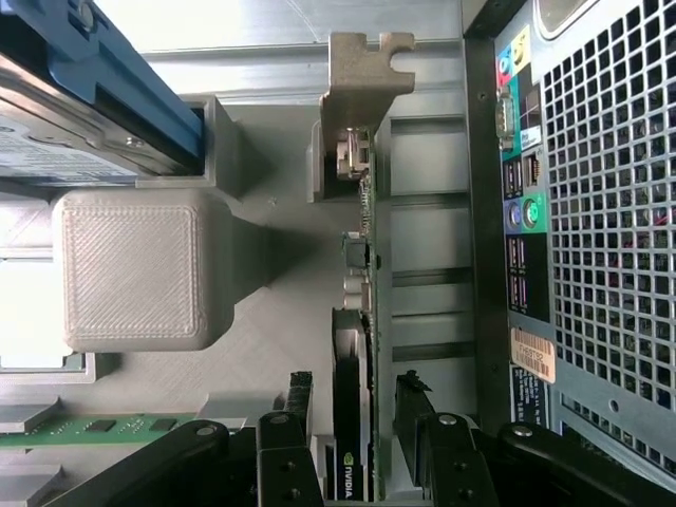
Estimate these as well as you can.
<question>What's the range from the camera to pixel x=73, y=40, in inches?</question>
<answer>3.2 inches</answer>
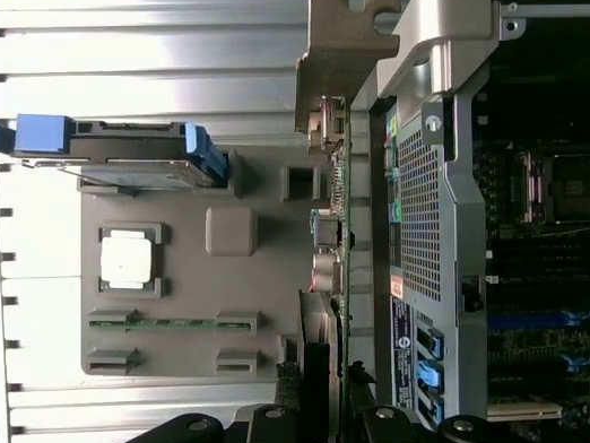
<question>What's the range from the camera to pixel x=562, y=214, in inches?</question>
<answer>15.3 inches</answer>
